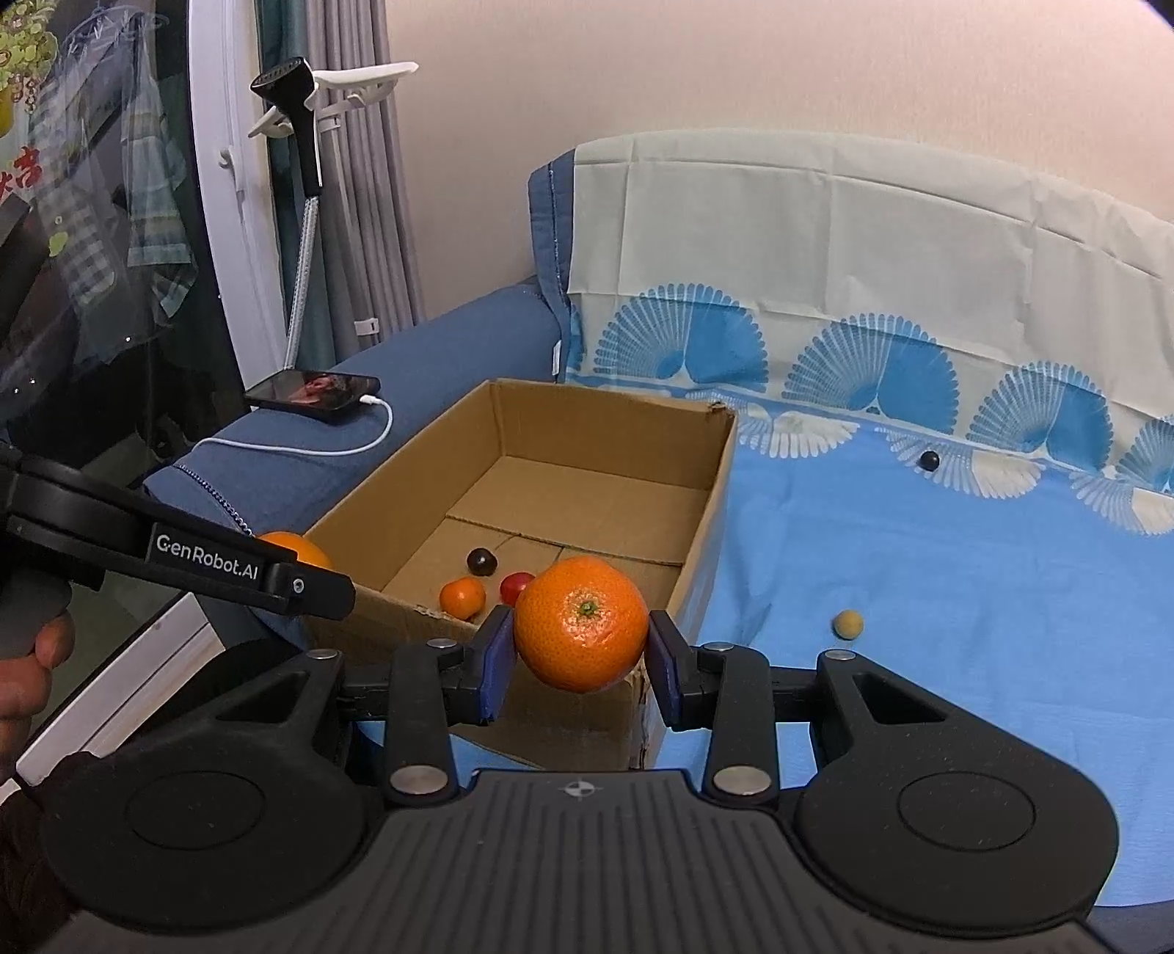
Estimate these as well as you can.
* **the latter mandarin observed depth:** 12.7 cm
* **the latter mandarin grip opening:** 3.4 cm
